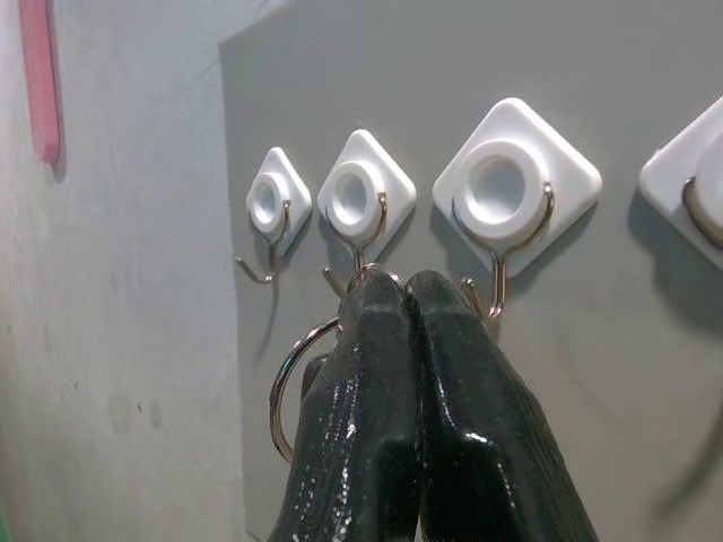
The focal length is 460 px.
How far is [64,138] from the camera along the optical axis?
46.6 cm

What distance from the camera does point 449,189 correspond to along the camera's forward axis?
0.15 meters

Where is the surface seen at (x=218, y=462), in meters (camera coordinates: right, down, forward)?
(-0.095, 0.131, 0.304)

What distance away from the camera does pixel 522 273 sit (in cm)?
14.1

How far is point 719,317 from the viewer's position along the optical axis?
0.357 feet

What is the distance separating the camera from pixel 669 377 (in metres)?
0.12

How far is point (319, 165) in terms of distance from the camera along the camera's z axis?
0.649 feet

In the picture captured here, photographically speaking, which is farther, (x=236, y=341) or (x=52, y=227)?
(x=52, y=227)

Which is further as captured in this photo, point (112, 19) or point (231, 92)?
point (112, 19)

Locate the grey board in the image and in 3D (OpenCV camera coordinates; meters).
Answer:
[634, 372], at (0.074, 0.028, 0.122)

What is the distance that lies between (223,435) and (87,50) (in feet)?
1.13

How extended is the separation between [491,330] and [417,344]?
0.275ft

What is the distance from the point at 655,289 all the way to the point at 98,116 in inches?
16.95

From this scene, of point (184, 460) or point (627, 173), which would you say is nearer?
point (627, 173)

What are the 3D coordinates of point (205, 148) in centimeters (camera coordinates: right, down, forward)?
(-9.2, -7.0, 27.0)

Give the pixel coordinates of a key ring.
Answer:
[296, 384]

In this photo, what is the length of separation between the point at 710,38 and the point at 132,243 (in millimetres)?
375

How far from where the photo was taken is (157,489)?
0.40 m

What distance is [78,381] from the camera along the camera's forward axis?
20.89 inches
